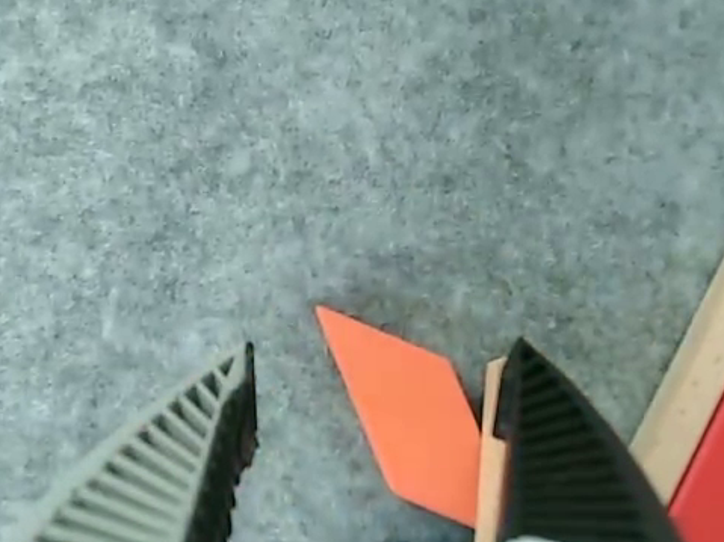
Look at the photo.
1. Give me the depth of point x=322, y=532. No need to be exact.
About 17 cm.
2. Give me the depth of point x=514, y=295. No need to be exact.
About 18 cm.
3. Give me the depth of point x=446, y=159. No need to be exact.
About 18 cm.
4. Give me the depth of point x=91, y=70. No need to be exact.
About 18 cm.
